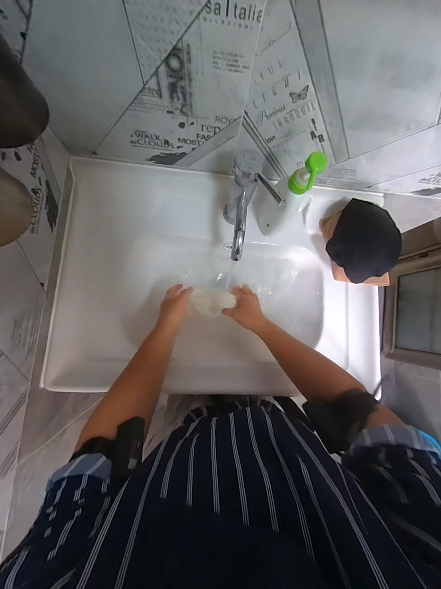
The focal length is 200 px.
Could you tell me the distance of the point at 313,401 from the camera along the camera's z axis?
345mm

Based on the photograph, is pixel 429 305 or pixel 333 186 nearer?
pixel 333 186

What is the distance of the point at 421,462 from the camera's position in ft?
0.72

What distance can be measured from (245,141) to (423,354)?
1.46 metres

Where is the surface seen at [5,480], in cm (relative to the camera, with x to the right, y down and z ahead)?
(-35.4, 30.7, 33.7)

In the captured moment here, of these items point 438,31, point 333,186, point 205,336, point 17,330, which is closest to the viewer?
point 438,31

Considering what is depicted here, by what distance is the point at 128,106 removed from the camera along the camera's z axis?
32.0 cm

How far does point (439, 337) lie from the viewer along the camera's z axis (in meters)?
1.05

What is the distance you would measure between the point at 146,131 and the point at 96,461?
0.51 m

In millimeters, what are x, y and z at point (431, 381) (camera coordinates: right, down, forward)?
(1163, 479, 1128)

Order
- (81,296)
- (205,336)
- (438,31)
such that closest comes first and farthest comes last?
(438,31) < (81,296) < (205,336)

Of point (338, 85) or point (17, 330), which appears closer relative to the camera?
point (338, 85)

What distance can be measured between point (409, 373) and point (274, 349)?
4.465ft

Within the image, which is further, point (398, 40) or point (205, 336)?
point (205, 336)

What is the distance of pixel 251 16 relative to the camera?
21.7 centimetres

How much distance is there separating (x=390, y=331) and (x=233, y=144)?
1500 mm

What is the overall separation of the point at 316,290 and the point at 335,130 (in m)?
0.32

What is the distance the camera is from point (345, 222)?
0.44 meters

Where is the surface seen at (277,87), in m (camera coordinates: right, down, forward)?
(0.079, -0.285, 0.281)

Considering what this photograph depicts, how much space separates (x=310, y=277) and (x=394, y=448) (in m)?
0.37

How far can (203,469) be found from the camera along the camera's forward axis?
346 mm

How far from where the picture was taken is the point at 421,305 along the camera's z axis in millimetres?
1125

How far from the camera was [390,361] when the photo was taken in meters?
1.32
